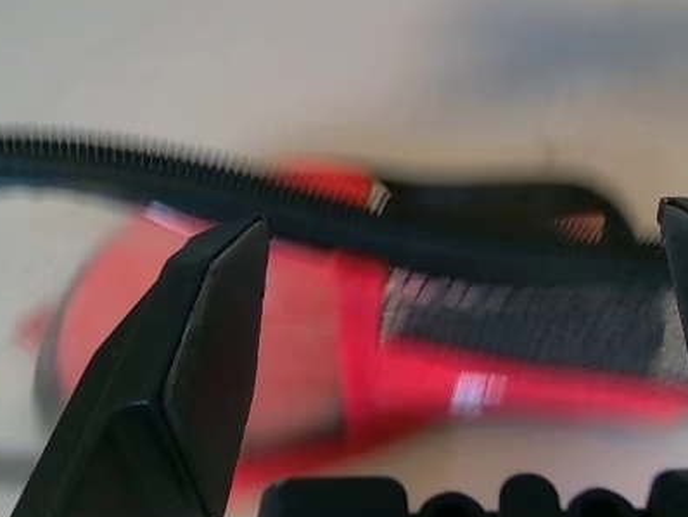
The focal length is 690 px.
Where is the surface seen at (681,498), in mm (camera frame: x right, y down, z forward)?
(31, 22, 61)

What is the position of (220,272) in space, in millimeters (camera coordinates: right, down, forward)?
(-18, 2, 105)

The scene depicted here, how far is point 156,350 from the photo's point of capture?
9.0cm

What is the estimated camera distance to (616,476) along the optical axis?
0.217 meters

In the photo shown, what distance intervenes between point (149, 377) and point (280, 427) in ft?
0.583

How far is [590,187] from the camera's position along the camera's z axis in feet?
0.977

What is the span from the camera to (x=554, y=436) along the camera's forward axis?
230mm

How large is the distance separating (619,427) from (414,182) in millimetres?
148

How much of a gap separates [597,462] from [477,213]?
122mm

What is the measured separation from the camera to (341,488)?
0.067m

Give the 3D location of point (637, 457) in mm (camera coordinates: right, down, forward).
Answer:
(96, 66, 219)

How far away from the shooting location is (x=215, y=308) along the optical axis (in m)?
0.102

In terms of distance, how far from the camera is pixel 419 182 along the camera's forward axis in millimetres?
323

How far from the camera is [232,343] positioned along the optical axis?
0.355 ft

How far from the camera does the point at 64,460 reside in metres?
0.077
